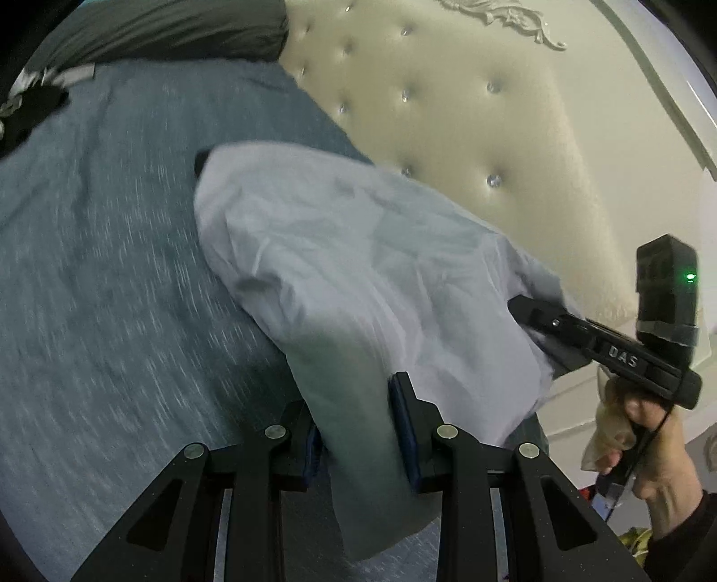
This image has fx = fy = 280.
Along the viewing direction, how far away is the cream tufted headboard @ (493, 134)?
A: 27.5 cm
B: 6.1 cm
C: 13.0 cm
D: 2.9 cm
-> A
Looking at this photo, is the point at (423, 448) farther from the camera than the point at (340, 135)?
A: Yes
B: No
-> B
camera to the point at (316, 84) distance pls
A: 43.1 cm
B: 73.3 cm
-> A
